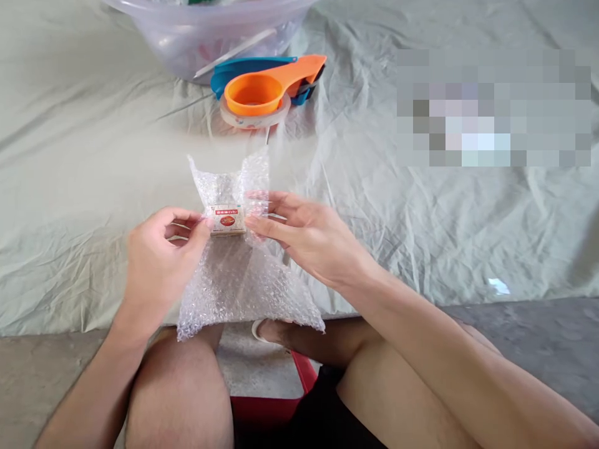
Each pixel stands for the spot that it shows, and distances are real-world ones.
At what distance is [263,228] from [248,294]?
0.118 m

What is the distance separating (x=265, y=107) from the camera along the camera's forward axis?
0.273 m

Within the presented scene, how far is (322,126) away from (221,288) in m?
0.351

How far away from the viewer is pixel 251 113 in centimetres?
27.0

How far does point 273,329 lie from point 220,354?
0.267m

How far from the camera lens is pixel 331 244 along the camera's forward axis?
18.4cm

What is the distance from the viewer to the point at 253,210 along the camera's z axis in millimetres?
212

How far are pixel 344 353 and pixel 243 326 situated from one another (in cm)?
42.8

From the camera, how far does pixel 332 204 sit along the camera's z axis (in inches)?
12.58

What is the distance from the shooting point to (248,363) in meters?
0.654

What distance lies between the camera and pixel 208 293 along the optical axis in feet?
0.712

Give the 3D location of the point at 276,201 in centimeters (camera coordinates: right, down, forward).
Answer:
(-2.5, -3.4, 23.2)

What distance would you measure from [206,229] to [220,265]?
0.085m

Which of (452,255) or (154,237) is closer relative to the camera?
(154,237)

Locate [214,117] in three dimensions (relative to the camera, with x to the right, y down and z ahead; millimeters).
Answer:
(-129, -231, 296)

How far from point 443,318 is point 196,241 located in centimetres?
20.7

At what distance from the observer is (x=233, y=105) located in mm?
259

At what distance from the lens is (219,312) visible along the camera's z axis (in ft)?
0.709

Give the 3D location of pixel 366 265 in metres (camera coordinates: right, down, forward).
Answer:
(0.047, 0.043, 0.189)
